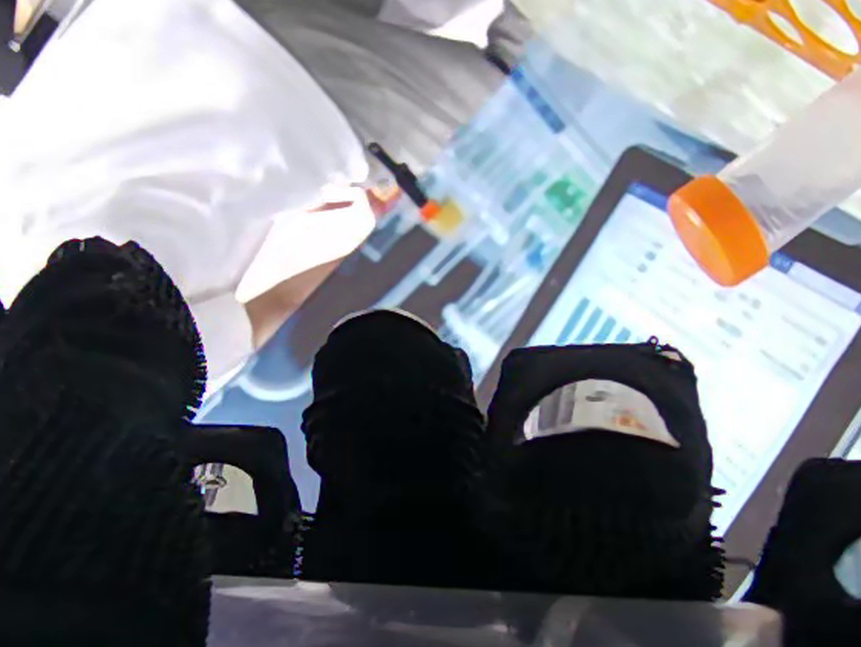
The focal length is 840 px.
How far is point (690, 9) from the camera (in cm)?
51.6
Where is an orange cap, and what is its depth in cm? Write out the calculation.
Pixel: (717, 227)
Endpoints: (686, 185), (750, 275)
Span in the image = √((750 − 686)² + (275 − 185)²) = 110 px
True span ≈ 3.3 cm
Depth = focal length × true span / span in the image = 840 × 3.3 / 110 = 25.2 cm
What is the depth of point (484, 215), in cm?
102.3
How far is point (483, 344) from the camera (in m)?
0.963
